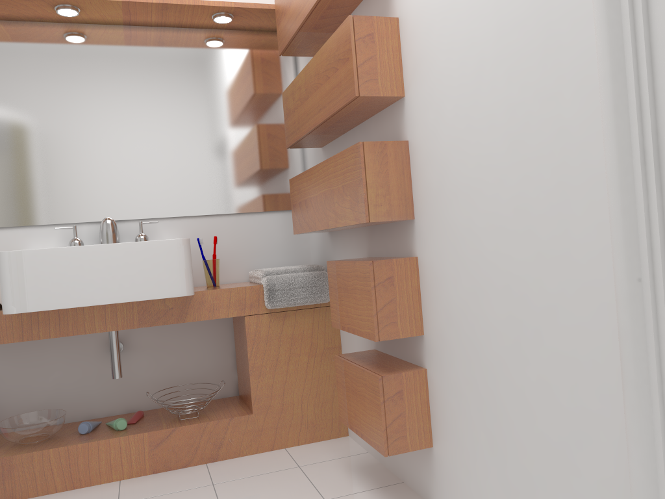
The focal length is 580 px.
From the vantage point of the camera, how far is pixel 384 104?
187 centimetres

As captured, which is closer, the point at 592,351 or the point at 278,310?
the point at 592,351

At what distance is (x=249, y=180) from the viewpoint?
2.79 m

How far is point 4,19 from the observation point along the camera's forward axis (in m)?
2.46

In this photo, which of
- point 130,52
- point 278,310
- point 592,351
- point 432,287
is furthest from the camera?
point 130,52

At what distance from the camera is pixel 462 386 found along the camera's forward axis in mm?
1598

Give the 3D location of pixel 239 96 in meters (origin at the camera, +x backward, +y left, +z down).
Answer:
(-2.79, 0.45, -0.74)

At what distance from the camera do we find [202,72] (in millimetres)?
2732

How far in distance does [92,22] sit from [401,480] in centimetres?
231

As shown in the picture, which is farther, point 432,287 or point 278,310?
point 278,310

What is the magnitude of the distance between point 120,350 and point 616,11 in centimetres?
222

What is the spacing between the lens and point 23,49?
2.49 meters

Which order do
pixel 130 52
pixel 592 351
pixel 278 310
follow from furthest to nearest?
pixel 130 52 → pixel 278 310 → pixel 592 351

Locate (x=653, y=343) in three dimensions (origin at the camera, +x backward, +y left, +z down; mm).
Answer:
(-941, -525, 153)

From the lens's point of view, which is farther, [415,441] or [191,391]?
[191,391]

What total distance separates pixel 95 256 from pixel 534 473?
1.59 m

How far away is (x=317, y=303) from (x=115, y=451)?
3.27 feet

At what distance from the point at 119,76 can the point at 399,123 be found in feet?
4.80

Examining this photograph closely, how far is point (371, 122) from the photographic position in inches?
80.4

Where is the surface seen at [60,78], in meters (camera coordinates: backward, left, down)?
(-2.54, 1.20, -0.75)

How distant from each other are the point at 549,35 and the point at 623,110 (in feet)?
0.97

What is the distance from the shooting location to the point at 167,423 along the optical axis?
239 centimetres

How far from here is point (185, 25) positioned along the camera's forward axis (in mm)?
2675
